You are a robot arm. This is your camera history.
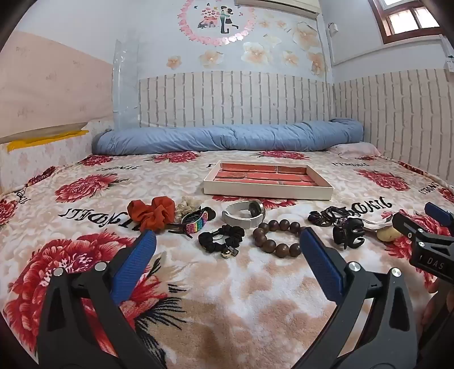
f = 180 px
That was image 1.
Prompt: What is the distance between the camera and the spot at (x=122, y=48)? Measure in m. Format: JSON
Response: {"estimate_m": 1.072}

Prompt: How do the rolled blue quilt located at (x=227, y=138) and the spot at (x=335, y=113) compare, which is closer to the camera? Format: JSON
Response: {"estimate": "rolled blue quilt located at (x=227, y=138)"}

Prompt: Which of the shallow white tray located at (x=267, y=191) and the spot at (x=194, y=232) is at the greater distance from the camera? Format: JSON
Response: {"estimate": "shallow white tray located at (x=267, y=191)"}

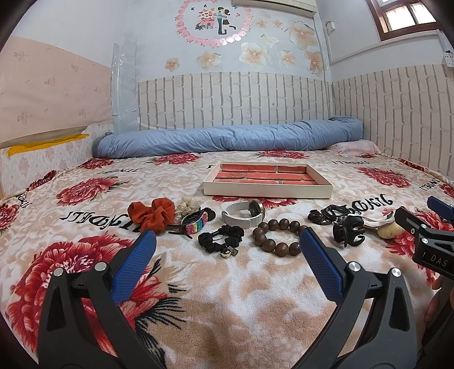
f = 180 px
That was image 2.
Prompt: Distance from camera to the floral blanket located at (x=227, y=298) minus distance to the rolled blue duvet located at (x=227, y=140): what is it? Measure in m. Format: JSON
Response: {"estimate_m": -0.886}

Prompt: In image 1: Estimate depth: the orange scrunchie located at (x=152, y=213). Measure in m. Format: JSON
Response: {"estimate_m": 0.271}

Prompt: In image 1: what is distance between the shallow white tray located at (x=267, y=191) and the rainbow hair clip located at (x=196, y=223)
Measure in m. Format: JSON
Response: {"estimate_m": 0.199}

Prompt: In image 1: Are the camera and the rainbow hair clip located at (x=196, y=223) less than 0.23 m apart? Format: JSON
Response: {"estimate": false}

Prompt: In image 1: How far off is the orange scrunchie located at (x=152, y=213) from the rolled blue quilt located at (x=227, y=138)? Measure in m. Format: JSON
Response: {"estimate_m": 0.836}

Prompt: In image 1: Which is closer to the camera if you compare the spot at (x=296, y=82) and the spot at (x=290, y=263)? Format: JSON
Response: {"estimate": "spot at (x=290, y=263)"}

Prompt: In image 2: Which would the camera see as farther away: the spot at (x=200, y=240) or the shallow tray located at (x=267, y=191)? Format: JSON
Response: {"estimate": "shallow tray located at (x=267, y=191)"}

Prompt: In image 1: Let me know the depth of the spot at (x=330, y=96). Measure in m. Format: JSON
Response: {"estimate_m": 1.370}

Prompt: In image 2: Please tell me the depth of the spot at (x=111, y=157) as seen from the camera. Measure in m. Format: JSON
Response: {"estimate_m": 1.024}

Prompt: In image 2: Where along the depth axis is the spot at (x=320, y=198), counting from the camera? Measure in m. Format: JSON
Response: {"estimate_m": 0.397}

